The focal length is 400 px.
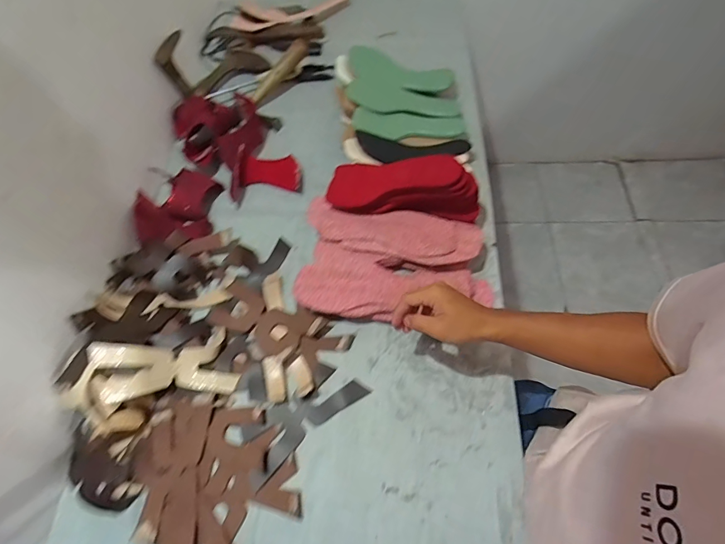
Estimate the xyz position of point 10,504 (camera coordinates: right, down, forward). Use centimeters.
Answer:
(-46.5, 30.7, 54.8)

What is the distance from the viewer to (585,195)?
165.5 cm

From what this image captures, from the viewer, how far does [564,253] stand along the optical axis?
5.032 ft

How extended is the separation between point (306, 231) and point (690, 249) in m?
1.59

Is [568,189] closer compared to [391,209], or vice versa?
[391,209]

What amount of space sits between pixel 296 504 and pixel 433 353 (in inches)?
11.69

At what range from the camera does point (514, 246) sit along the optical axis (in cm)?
154.3

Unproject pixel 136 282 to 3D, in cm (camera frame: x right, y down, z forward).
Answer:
(-41.3, 1.9, 74.0)

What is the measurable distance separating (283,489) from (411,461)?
0.19 metres

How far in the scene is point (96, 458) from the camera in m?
0.61

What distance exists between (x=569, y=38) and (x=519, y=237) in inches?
29.11

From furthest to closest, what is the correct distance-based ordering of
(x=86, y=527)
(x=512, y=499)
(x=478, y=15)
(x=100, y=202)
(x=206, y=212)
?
(x=478, y=15), (x=206, y=212), (x=100, y=202), (x=86, y=527), (x=512, y=499)

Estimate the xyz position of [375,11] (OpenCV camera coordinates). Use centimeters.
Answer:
(3.8, -74.8, 112.1)

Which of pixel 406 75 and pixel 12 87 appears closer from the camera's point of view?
pixel 12 87

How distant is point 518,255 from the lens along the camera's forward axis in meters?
1.53

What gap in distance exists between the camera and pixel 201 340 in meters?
0.68

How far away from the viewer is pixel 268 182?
0.83m

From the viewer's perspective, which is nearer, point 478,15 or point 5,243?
point 5,243

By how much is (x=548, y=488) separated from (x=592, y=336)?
6.61 inches

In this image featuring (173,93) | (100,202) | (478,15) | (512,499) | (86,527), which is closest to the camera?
(512,499)

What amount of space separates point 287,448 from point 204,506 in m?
0.13

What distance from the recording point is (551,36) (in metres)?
1.01

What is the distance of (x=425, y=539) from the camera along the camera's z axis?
54.8cm
